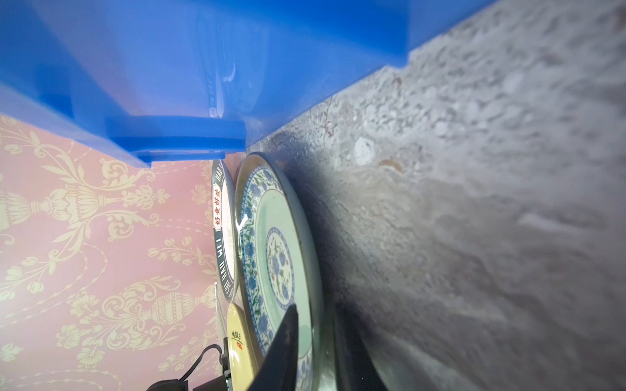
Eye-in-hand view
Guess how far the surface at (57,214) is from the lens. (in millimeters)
The surface at (57,214) lies at roughly 471 mm from the camera.
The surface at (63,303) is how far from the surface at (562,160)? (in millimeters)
distance from the surface at (562,160) to the surface at (63,303) is roughly 783 mm
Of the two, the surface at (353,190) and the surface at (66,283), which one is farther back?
Of the surface at (353,190) and the surface at (66,283), the more distant from the viewpoint is the surface at (66,283).
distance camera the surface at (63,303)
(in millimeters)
The camera depth at the surface at (63,303) is 484 mm.
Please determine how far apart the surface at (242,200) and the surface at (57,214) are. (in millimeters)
The real-world distance between the surface at (242,200) and the surface at (57,214) is approximately 569 mm.
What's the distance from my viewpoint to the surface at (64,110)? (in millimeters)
The surface at (64,110) has a depth from the camera of 76 mm.
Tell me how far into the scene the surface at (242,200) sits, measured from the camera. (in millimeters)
The z-distance from the camera to the surface at (242,200) is 184 mm.
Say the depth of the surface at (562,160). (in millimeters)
The camera sees the surface at (562,160) at a depth of 40 mm.
